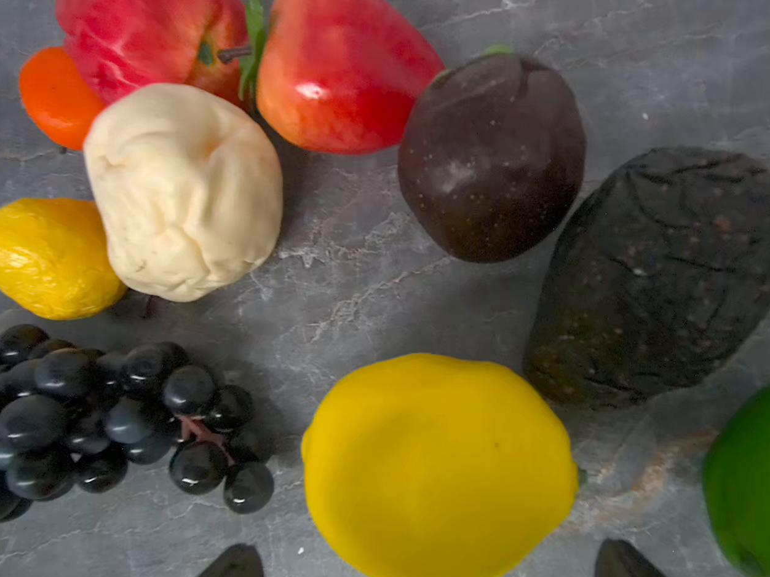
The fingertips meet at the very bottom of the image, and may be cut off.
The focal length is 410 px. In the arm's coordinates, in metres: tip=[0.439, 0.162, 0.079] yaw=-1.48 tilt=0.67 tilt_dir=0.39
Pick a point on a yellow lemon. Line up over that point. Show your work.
Yellow lemon: pixel (37, 243)
Spot straight below the gripper: (441, 546)
Gap right in the image ≈ -0.168 m
Gap up in the image ≈ 0.092 m
Image right, in the arm's axes = (cos(yaw), sin(yaw)) = (cos(-1.48), sin(-1.48)) = (0.091, -0.996)
Image up, in the arm's axes = (-sin(yaw), cos(yaw)) = (0.996, 0.091)
Move = gap right × image right + gap up × image up = -0.168 × (0.091, -0.996) + 0.092 × (0.996, 0.091) = (0.076, 0.176) m
Goal = tip + move = (0.439, 0.162) + (0.076, 0.176) = (0.515, 0.338) m
Length of the move = √(0.076² + 0.176²) = 0.192 m
Already lined up (within 0.02 m)? 0.192 ≥ 0.02, so no
